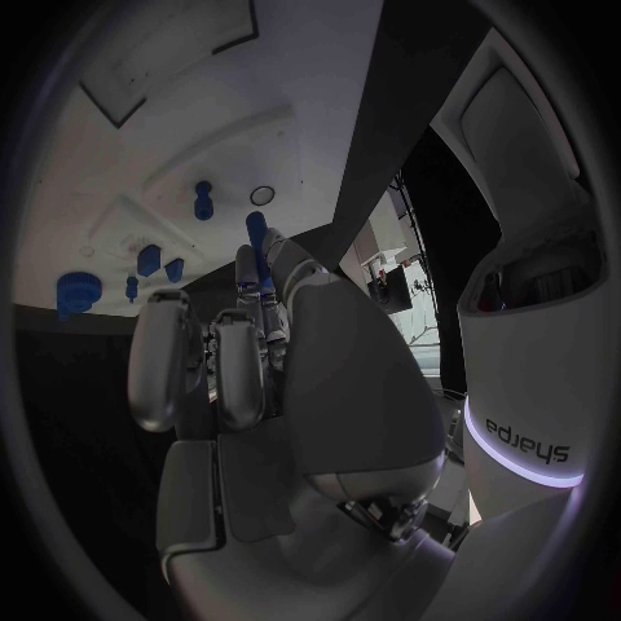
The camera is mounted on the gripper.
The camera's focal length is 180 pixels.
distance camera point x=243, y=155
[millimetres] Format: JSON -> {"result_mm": 96}
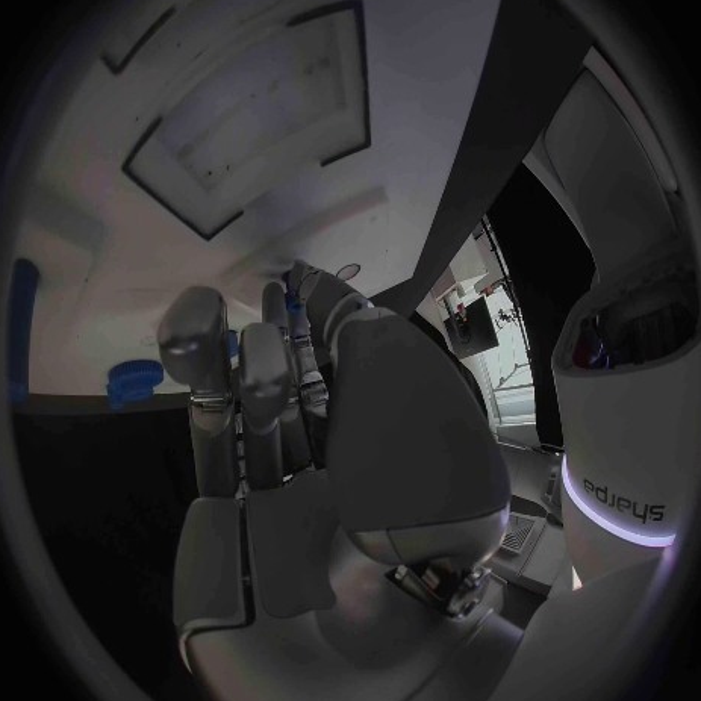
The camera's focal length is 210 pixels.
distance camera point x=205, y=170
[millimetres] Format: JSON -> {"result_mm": 40}
